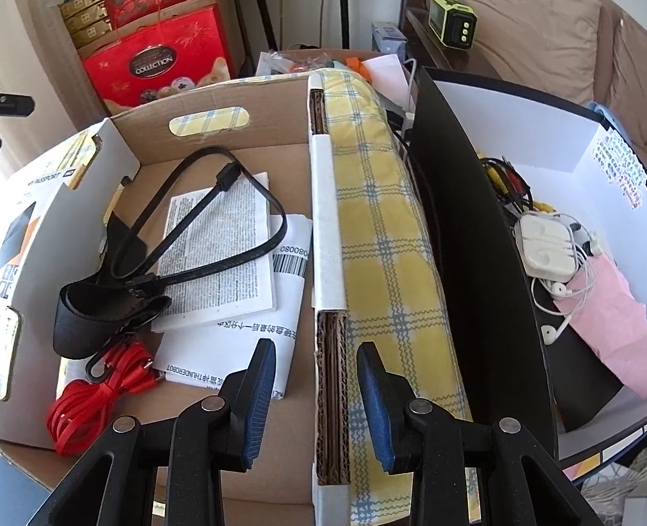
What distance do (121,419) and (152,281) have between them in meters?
0.101

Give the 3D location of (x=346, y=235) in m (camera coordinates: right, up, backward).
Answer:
(0.014, 0.017, -0.186)

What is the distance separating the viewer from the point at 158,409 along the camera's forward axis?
13.1 centimetres

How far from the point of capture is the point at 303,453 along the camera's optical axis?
0.402ft

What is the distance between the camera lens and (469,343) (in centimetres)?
17.6

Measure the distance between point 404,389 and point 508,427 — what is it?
1.39 inches

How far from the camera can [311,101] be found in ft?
0.538

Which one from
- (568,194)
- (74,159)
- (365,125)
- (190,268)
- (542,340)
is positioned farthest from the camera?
(568,194)

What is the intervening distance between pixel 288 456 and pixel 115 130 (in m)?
0.265

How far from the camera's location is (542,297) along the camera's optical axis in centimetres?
20.6

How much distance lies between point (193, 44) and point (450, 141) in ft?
1.911

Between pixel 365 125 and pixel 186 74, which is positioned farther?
pixel 186 74

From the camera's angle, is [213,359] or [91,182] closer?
[213,359]

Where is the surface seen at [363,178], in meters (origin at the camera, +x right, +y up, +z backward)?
(0.028, 0.061, -0.209)

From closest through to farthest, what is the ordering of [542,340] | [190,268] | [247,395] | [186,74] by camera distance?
1. [247,395]
2. [542,340]
3. [190,268]
4. [186,74]

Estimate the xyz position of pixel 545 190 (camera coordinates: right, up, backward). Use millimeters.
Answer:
(289, 96, -308)

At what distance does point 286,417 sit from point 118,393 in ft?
0.295

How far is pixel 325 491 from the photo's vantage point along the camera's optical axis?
67mm

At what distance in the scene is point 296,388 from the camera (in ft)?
0.458

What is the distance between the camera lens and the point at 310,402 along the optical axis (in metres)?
0.136

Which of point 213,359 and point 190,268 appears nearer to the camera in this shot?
point 213,359

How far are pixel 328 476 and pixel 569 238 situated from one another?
0.277 metres

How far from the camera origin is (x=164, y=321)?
0.151 m
